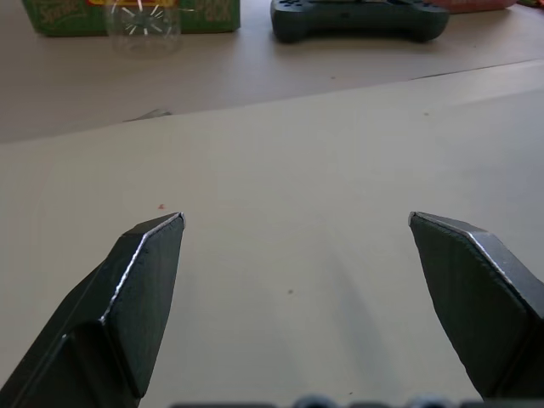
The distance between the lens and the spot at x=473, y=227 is 3 inches.
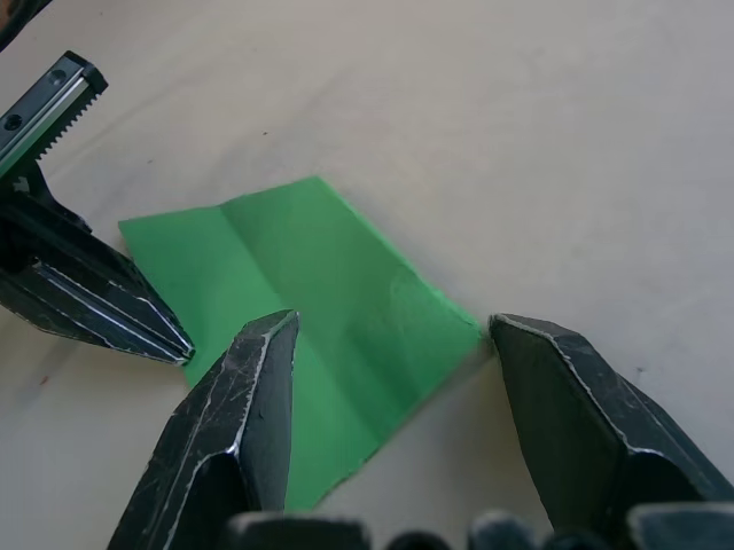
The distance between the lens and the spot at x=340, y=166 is 6 inches.
